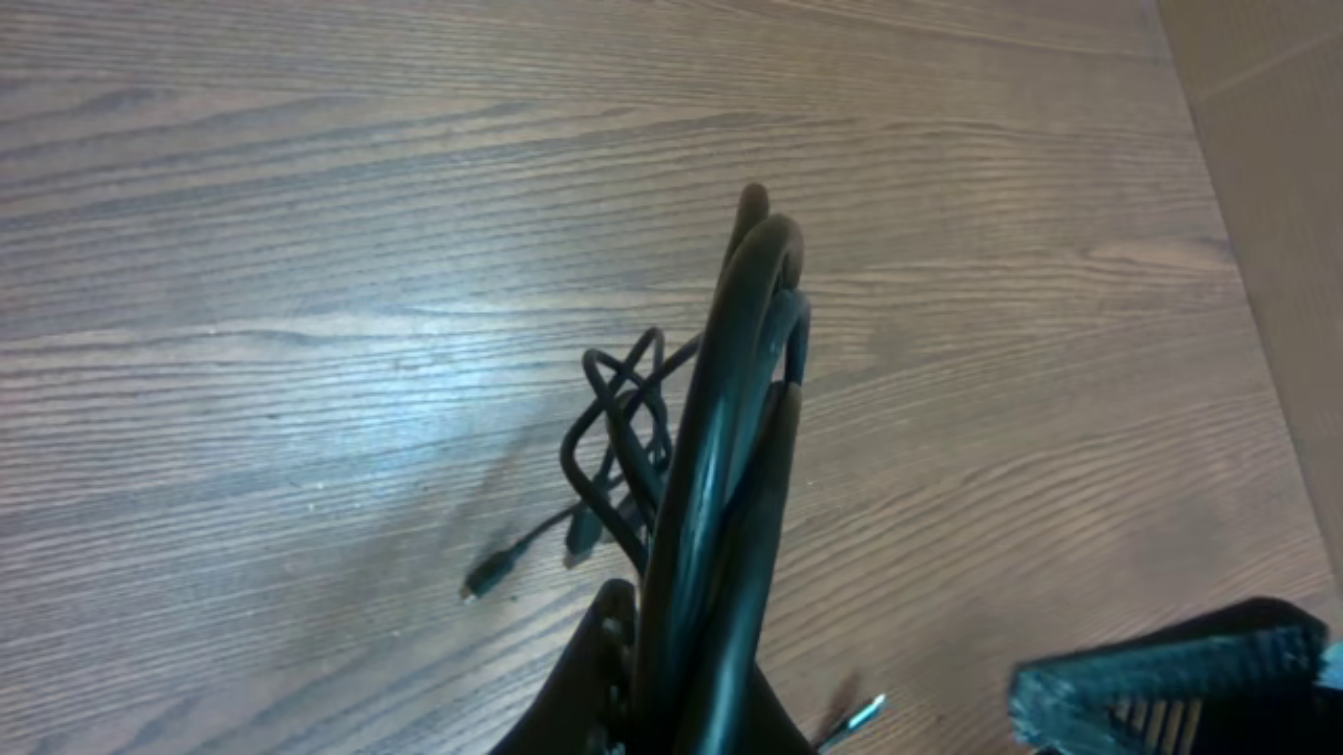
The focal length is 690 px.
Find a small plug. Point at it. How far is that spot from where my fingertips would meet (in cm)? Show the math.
Where the fingertips would meet: pixel (667, 619), depth ≈ 9.5 cm
Small plug: pixel (492, 569), depth ≈ 35.3 cm
Forward = object depth - fingertip depth = 35.3 - 9.5 = 25.8 cm
Right of the fingertips ≈ -9.3 cm
Down from the fingertips ≈ 6.5 cm
Distance = sqrt(forward^2 + right^2 + down^2) = sqrt(25.8^2 + (-9.3)^2 + 6.5^2) = 28.2 cm
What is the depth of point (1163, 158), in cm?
71.4
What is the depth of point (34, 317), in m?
0.29
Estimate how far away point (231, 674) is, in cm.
29.8
